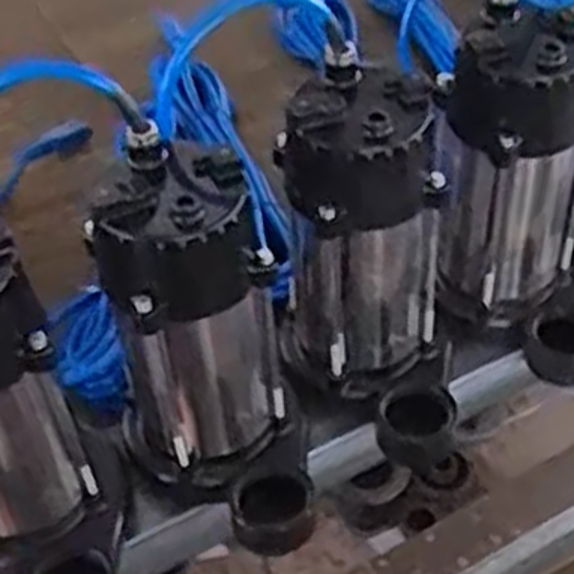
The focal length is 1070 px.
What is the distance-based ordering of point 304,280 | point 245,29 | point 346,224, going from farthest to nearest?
point 245,29 > point 304,280 > point 346,224

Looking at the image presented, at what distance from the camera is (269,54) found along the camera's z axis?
111.8 cm

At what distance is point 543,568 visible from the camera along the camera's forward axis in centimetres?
77.6

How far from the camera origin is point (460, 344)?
81.0 cm

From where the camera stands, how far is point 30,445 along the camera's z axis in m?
0.62

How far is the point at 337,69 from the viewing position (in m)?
0.67

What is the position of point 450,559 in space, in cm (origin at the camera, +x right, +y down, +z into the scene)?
(10.9, 18.2, 69.9)

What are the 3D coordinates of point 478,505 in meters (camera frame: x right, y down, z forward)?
(0.132, 0.151, 0.723)

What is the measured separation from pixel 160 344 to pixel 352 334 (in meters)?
0.16

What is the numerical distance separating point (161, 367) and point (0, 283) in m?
0.13

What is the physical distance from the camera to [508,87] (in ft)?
2.23

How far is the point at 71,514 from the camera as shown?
0.69 meters

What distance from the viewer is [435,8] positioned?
1.08 meters

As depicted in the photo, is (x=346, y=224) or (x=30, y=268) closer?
(x=346, y=224)

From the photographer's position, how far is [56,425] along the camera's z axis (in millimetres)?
642

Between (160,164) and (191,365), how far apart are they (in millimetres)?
129

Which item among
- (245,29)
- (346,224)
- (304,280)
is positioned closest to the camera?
(346,224)

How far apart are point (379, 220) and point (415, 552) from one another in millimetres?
225

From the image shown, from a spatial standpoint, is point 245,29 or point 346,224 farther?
point 245,29

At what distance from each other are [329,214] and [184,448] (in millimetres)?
184

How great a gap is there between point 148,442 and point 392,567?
19.4cm

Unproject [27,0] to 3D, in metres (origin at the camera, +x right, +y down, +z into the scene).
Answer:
(-0.285, -0.314, 1.245)

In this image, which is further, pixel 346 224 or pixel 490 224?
pixel 490 224
